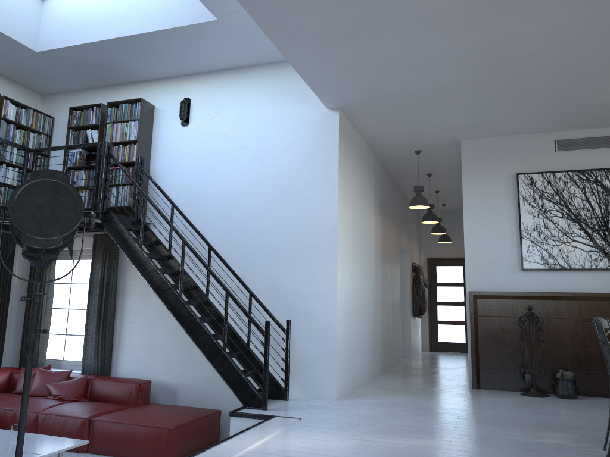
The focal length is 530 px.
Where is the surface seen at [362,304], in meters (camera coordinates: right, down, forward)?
(0.76, 1.28, 6.98)

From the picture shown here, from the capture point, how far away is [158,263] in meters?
6.72

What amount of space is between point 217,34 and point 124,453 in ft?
14.8

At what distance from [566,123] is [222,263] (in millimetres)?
4629

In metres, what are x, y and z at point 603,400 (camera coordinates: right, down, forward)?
(3.42, 2.21, 6.04)

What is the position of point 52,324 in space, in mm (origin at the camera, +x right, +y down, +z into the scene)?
(-3491, 1621, 7288)

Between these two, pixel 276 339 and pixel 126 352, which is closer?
pixel 276 339

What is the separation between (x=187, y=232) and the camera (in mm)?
6655

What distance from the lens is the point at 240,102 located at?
6.74 meters

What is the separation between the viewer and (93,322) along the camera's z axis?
675cm

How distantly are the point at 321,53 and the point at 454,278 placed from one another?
884 cm

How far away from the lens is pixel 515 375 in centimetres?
655

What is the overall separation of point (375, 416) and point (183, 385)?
2.54 meters

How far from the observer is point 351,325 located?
6.41 meters

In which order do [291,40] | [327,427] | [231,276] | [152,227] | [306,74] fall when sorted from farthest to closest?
1. [152,227]
2. [231,276]
3. [306,74]
4. [291,40]
5. [327,427]

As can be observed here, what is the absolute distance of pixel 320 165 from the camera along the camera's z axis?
20.4 feet

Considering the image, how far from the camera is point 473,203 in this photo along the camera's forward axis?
7.12 metres

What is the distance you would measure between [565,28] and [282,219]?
11.4ft

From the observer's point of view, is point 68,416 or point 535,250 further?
point 535,250

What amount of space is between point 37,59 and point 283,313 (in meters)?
4.48

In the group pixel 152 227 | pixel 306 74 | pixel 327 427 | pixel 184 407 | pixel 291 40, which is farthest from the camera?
pixel 152 227

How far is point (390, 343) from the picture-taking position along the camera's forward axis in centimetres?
871

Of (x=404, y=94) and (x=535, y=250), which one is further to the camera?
(x=535, y=250)
